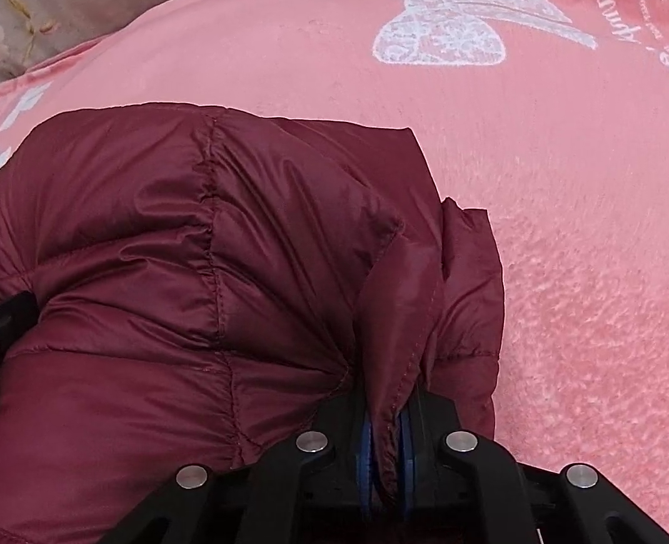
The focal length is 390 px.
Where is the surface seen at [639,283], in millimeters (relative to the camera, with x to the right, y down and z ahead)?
(135, 5, 133)

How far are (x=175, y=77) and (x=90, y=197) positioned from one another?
0.268m

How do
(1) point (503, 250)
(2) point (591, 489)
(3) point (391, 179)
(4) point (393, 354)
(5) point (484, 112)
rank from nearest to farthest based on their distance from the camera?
(2) point (591, 489) < (4) point (393, 354) < (3) point (391, 179) < (1) point (503, 250) < (5) point (484, 112)

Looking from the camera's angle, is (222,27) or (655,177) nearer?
(655,177)

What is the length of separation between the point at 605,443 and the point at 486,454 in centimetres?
8.0

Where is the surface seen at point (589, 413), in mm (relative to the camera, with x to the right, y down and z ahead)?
(92, 53, 113)

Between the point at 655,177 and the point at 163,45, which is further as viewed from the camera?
the point at 163,45

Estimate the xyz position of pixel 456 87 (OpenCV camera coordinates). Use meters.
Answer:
(0.078, -0.124, 0.229)

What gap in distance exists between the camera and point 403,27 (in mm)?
287

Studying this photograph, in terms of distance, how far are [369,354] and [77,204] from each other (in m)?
0.103

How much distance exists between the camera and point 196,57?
1.046 feet

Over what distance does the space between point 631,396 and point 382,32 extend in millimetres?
317

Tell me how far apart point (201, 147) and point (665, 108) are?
12.49 inches

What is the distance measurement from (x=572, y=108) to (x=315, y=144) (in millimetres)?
192

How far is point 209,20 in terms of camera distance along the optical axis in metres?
0.352

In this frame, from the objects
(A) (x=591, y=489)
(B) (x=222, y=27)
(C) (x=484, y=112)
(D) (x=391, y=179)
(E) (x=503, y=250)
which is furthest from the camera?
(B) (x=222, y=27)

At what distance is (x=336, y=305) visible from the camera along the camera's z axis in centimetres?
11.1

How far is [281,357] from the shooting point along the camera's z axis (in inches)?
4.37

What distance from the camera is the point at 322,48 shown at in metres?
0.282

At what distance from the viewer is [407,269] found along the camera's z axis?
0.103 meters

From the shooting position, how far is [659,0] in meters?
0.278

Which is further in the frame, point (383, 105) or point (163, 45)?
point (163, 45)

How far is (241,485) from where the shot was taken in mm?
72
